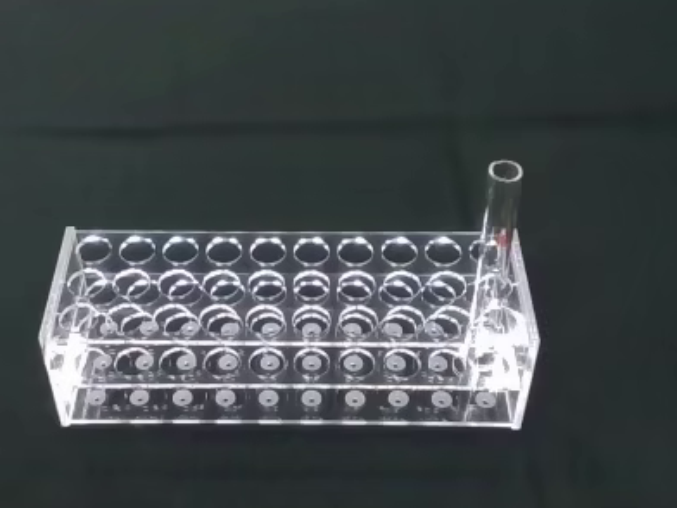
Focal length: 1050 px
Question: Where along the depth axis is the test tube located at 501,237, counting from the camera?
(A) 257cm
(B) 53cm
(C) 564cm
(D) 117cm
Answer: B

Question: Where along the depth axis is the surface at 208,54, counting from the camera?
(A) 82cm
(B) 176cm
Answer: A

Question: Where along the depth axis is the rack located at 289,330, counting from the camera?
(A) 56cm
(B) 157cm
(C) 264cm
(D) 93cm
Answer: A

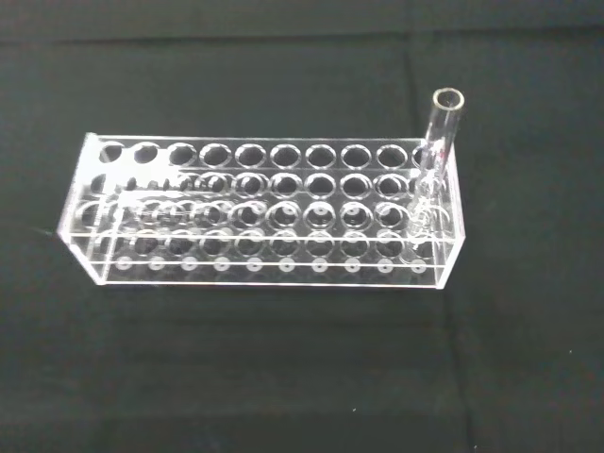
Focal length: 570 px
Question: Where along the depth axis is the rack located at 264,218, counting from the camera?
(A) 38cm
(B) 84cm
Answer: A

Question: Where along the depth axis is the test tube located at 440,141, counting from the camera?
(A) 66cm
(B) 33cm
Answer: B

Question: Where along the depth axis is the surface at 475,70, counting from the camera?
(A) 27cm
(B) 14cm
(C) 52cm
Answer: C

